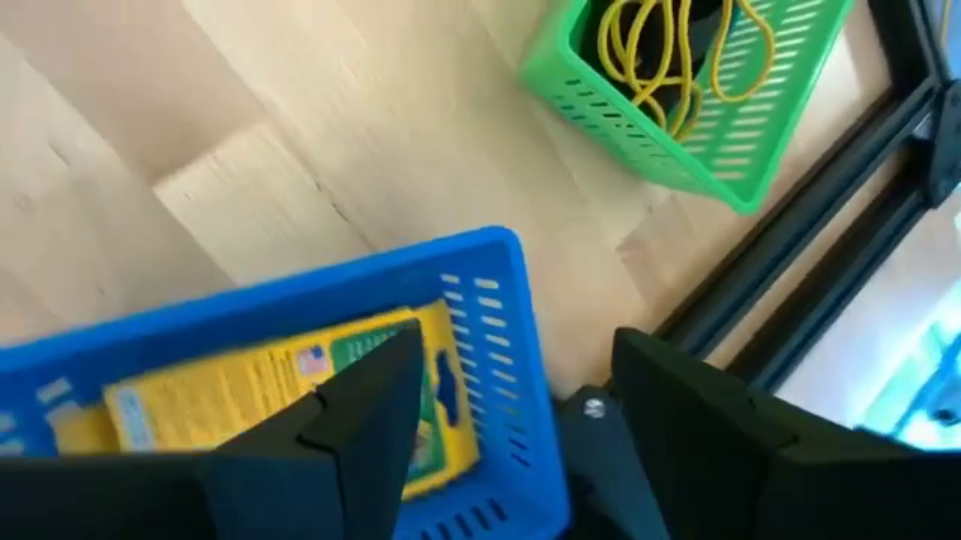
Using the gripper's own axes, the move from the fingertips to the green basket at pixel x=691, y=90 is 0.087m right, 0.054m up and 0.144m forward.
Before approaching the yellow card pack at pixel x=271, y=398, the arm must first move 0.080m left and 0.042m down.
The gripper's remaining advance to be level with the yellow card pack at pixel x=271, y=398 is 0.041m.
The approach depth from the fingertips to the blue basket at pixel x=301, y=375 is about 0.047m.
Pointing the fingers straight at the blue basket at pixel x=301, y=375 calls for a shift of 0.071m left and 0.037m down.
